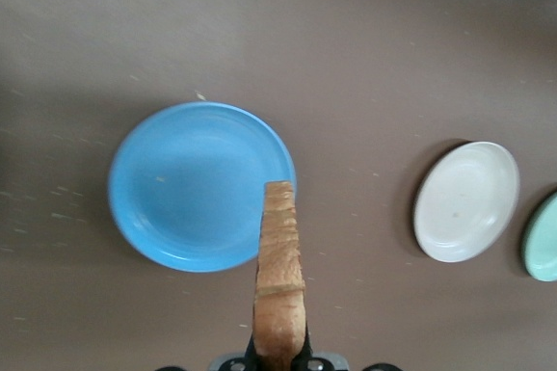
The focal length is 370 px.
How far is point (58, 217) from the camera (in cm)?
38.8
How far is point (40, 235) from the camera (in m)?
0.39
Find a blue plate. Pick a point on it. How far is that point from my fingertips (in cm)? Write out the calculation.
Where the fingertips would meet: pixel (282, 337), depth ~ 16.4 cm
Blue plate: pixel (190, 172), depth ~ 41.8 cm
Ahead = object depth - fingertip depth = 41.8 - 16.4 = 25.4 cm
Right of the fingertips ~ -11.9 cm
Down from the fingertips ~ -8.8 cm
Total distance = sqrt(ahead**2 + right**2 + down**2) = sqrt(25.4**2 + (-11.9)**2 + (-8.8)**2) = 29.4 cm
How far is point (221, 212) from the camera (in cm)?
44.6
